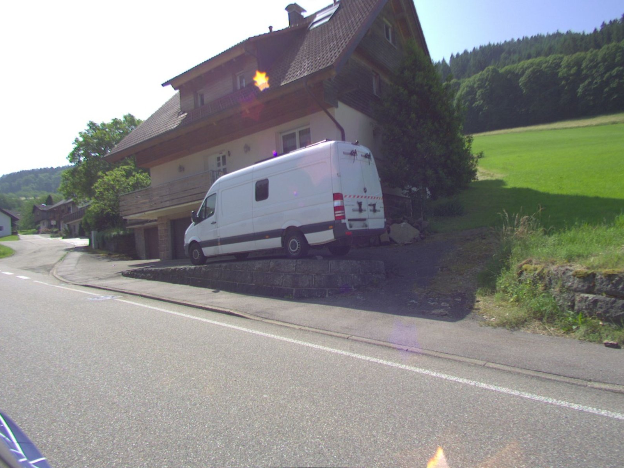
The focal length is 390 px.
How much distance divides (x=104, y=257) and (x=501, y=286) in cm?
2606

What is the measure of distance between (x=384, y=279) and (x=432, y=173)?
602 centimetres

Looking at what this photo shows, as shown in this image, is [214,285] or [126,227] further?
[126,227]

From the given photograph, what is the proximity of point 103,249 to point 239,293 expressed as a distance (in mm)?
24532

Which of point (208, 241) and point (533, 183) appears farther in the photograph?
point (533, 183)

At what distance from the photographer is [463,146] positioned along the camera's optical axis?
573 inches

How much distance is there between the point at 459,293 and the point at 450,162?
25.6 ft

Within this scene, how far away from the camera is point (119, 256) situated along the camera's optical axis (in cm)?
2746

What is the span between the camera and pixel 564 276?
5803 millimetres

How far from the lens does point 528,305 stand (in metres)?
6.14

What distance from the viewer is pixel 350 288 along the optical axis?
8668 millimetres

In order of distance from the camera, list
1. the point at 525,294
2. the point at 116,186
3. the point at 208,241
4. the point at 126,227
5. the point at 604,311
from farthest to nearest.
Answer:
the point at 126,227, the point at 116,186, the point at 208,241, the point at 525,294, the point at 604,311

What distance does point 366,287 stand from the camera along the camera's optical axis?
8691mm

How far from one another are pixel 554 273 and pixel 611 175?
1547cm

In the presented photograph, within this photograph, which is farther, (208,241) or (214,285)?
(208,241)

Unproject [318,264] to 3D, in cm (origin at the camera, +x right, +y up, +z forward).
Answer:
(14, -67, 871)

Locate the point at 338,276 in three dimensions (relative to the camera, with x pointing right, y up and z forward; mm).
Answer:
(592, -917, 8693)

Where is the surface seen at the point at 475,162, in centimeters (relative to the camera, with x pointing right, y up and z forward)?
(642, 272, 1523)

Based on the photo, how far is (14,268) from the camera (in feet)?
75.2

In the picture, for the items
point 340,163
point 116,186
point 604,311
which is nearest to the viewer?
point 604,311

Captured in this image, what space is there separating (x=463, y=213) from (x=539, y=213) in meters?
3.59

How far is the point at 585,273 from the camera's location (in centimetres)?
544

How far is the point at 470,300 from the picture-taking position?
7.06m
